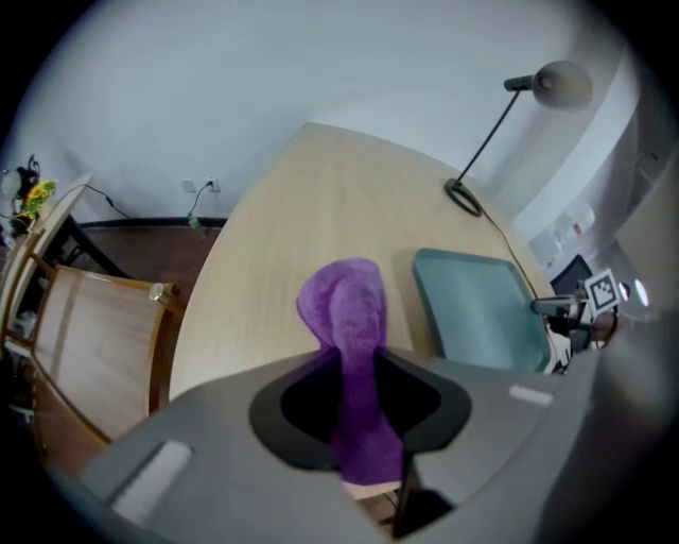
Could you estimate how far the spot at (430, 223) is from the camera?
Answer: about 11.0 inches
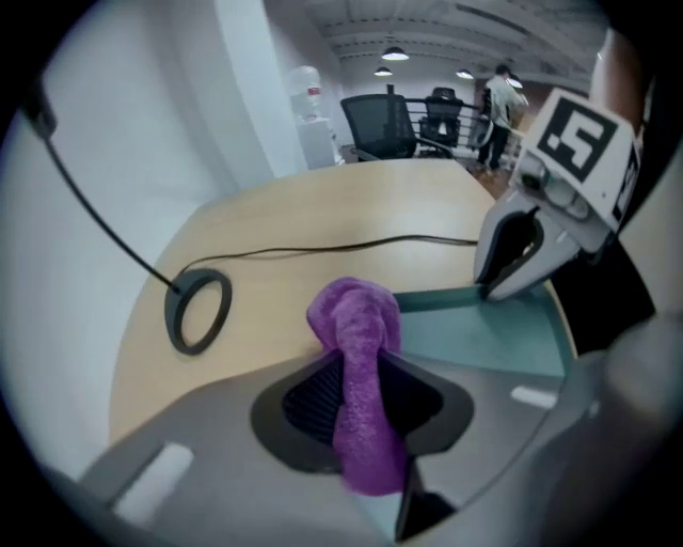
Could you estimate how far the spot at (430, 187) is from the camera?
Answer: about 11.2 inches
